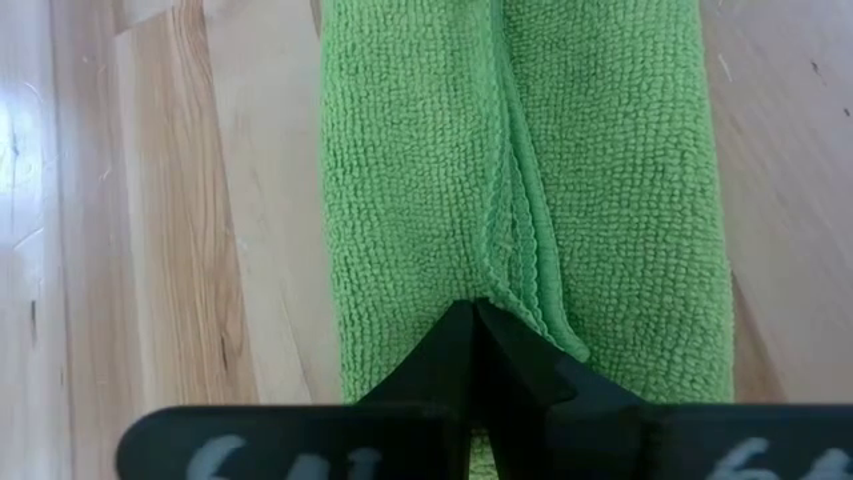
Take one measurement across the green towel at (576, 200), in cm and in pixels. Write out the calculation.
True span ≈ 9.1 cm
Opposite edges: (325, 200), (717, 200)
Span in pixels = 717 - 325 = 392 px
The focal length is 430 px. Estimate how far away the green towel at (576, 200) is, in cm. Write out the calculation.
Depth = focal length * true span / span in pixels = 430 * 9.1 / 392 = 10.0 cm
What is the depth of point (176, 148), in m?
0.145
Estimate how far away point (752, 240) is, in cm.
9.5
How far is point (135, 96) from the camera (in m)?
0.154
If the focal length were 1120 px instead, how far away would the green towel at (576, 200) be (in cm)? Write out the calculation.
Depth = focal length * true span / span in pixels = 1120 * 9.1 / 392 = 26.0 cm
